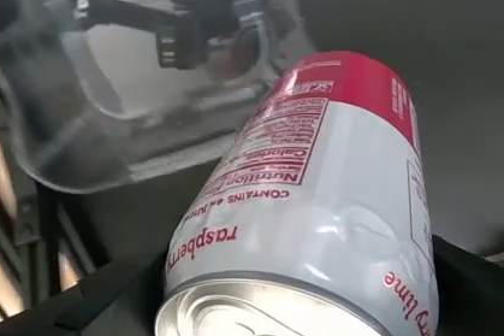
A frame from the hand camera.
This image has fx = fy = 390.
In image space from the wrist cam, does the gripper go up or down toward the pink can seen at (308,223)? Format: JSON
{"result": "up"}
